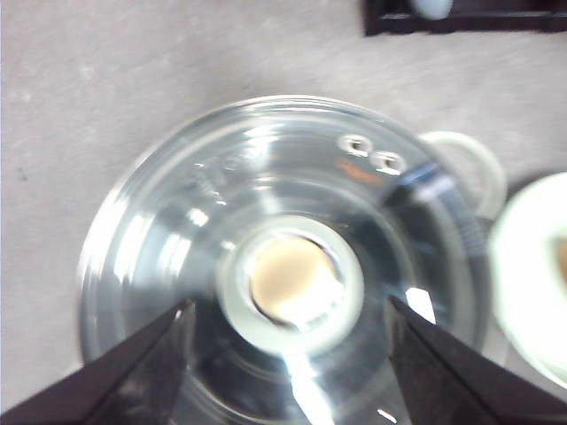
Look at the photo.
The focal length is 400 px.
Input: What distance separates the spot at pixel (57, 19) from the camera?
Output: Its depth is about 44.7 centimetres.
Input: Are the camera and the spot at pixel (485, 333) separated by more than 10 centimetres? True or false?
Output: true
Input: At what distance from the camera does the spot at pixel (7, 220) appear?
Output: Somewhere near 39.1 centimetres.
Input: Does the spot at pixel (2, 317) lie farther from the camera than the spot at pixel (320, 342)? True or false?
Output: true
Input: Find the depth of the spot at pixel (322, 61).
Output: It's about 43.5 centimetres away.
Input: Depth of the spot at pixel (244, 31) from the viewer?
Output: It's roughly 44.3 centimetres from the lens.
